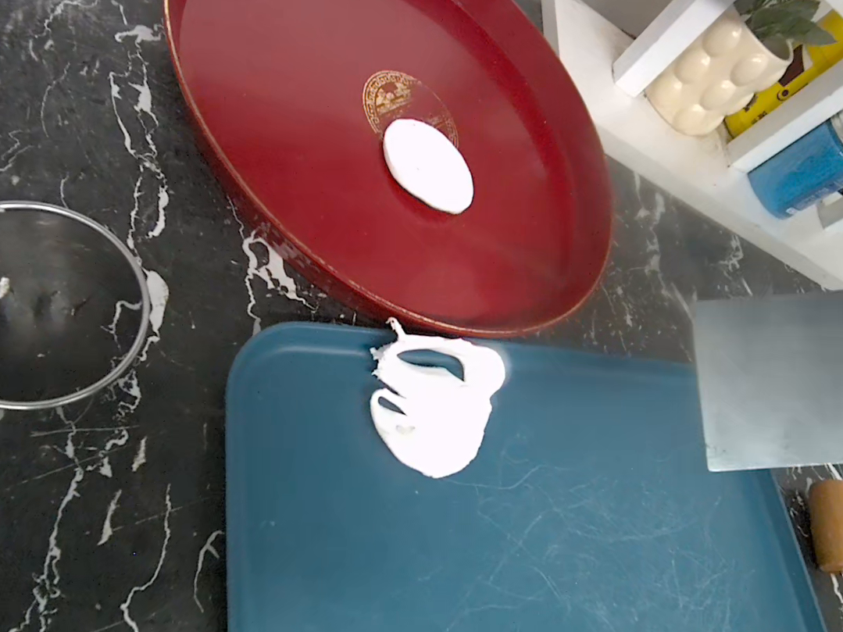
How much is the width of the small round white dumpling wrapper (centimeters)? -> 6.7 centimetres.
Which is closer: the small round white dumpling wrapper, the blue tray at x=440, y=613? -> The blue tray.
